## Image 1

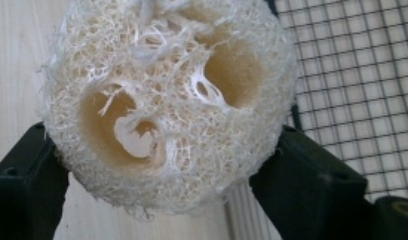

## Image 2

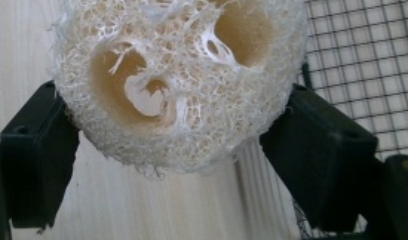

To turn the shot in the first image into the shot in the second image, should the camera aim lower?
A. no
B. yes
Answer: B
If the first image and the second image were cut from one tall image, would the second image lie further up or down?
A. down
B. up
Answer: A
